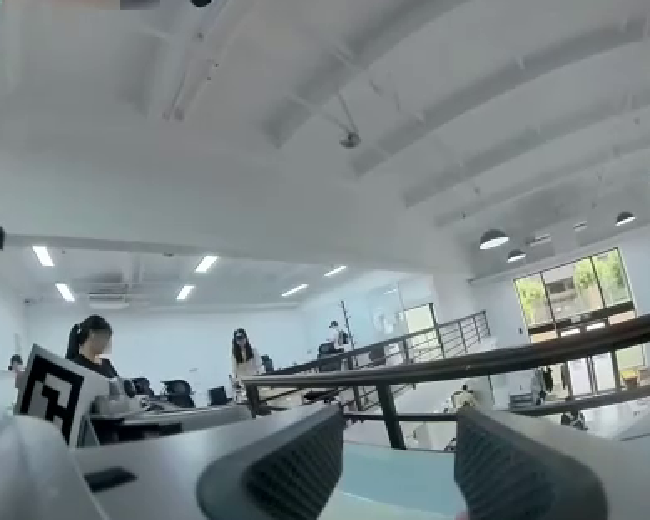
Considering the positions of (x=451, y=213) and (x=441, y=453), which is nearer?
(x=441, y=453)

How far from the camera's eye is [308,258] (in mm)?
3204

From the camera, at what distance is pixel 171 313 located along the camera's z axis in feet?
19.539

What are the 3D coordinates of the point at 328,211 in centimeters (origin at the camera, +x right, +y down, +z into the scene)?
(3.7, -69.7, 364.6)

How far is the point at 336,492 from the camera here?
0.561m

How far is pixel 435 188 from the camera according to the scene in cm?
448.6

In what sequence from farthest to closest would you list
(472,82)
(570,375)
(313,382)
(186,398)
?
(570,375)
(472,82)
(186,398)
(313,382)

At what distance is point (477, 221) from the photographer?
5.647m

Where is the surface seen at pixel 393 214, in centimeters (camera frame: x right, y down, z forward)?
(131.1, -90.6, 476.0)

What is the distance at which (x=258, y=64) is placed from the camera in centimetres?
218.7

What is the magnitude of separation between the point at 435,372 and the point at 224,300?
6.564 m

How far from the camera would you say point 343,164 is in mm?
3993

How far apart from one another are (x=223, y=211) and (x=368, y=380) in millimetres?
2209

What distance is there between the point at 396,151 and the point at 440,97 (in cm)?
97.5

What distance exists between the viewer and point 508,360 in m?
0.634

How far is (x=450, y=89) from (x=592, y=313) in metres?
6.770

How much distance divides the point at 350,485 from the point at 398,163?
4299mm

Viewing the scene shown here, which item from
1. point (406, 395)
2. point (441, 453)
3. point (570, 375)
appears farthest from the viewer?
point (570, 375)

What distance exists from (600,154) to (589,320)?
4457mm

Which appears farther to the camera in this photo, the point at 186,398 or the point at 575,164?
the point at 575,164

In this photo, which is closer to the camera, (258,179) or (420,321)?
(258,179)

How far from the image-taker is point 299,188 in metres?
3.455

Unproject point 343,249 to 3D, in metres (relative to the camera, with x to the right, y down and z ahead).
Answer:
(0.253, -0.144, 3.554)
